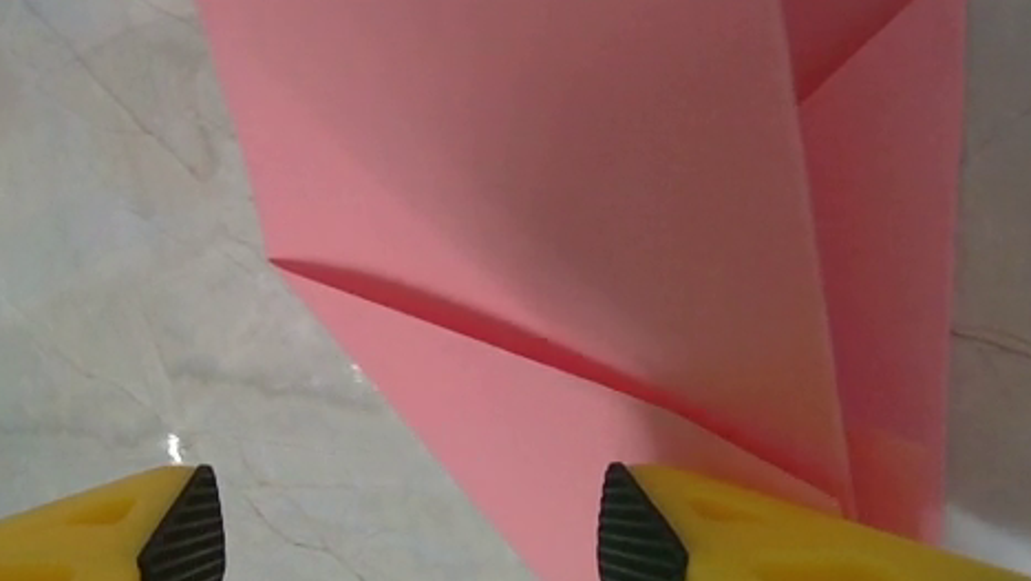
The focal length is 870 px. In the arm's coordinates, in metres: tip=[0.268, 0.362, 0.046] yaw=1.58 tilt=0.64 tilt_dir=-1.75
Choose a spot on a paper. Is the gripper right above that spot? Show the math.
Paper: pixel (575, 80)
Where the gripper would land: (553, 371)
Error right in the image ≈ 0.001 m
Error up in the image ≈ 0.041 m
Image right, in the arm's axes = (cos(yaw), sin(yaw)) = (cos(1.58), sin(1.58)) = (-0.009, 1.000)
Image up, in the arm's axes = (-sin(yaw), cos(yaw)) = (-1.000, -0.009)
Move = error right * image right + error up * image up = 0.001 * (-0.009, 1.000) + 0.041 * (-1.000, -0.009) = (-0.041, 0.001) m
New position = tip + move = (0.268, 0.362) + (-0.041, 0.001) = (0.227, 0.363) m
Length of the move = sqrt((-0.041)^2 + 0.001^2) = 0.041 m
Lined up (within 0.02 m)? 0.041 >= 0.02, so no
